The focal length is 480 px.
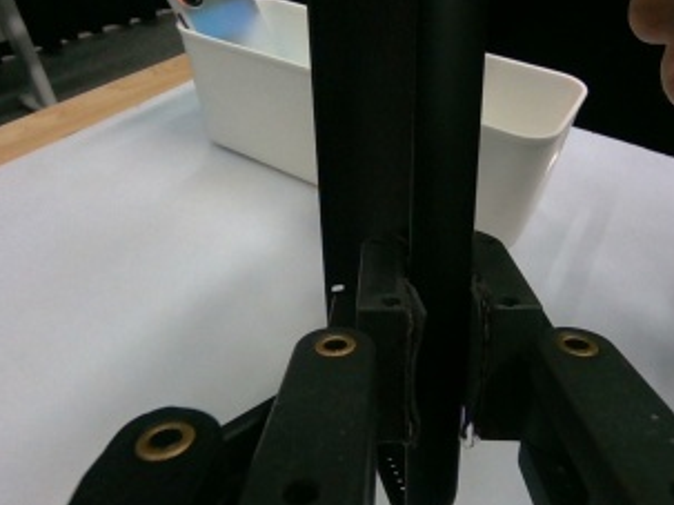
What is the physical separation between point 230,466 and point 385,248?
51mm

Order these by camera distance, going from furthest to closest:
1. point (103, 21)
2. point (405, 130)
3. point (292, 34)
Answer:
point (103, 21) > point (292, 34) > point (405, 130)

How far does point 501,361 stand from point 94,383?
0.758ft

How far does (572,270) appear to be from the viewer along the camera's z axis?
30.5 cm

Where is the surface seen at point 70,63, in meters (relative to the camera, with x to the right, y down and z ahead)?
(-1.080, -0.771, 2.070)

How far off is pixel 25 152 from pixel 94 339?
249 mm

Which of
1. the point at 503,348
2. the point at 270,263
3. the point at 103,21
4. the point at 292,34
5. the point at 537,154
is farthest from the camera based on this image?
the point at 103,21

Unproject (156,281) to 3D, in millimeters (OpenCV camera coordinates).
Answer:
(-107, 17, 300)

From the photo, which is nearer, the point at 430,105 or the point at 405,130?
the point at 430,105

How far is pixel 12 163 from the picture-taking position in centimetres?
39.2

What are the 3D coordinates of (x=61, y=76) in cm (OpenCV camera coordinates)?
(-106.6, -68.5, 198.2)

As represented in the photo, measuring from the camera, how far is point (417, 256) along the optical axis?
0.266 feet

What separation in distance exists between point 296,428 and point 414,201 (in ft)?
0.13

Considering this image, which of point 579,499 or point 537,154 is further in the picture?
point 537,154

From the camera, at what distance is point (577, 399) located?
58 millimetres

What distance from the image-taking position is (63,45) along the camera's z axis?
2.19 m

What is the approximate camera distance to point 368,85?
10.3 centimetres

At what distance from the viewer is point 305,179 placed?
1.203 feet

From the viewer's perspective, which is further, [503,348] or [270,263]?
[270,263]

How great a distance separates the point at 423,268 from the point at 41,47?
2530mm

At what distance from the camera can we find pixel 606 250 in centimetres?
31.9

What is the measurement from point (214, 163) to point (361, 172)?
295 mm

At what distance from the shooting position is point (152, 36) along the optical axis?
2.32m
